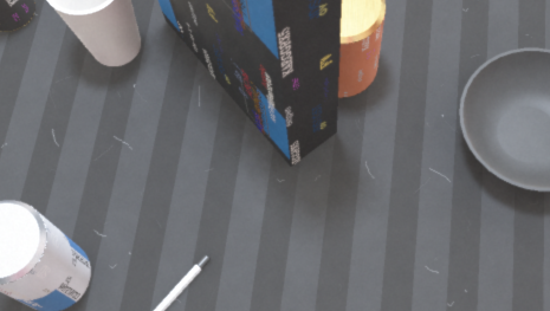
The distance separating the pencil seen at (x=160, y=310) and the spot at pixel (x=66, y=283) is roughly 3 inches.
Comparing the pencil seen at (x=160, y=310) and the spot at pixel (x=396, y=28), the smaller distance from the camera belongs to the pencil seen at (x=160, y=310).
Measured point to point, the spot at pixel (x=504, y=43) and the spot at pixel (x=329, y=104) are 9 inches apart.
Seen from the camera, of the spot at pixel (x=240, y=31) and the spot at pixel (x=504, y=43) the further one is the spot at pixel (x=504, y=43).
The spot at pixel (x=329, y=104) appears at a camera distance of 25 inches.
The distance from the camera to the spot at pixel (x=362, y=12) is 25 inches.
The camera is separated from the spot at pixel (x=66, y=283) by 24 inches.
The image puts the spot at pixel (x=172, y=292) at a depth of 26 inches.
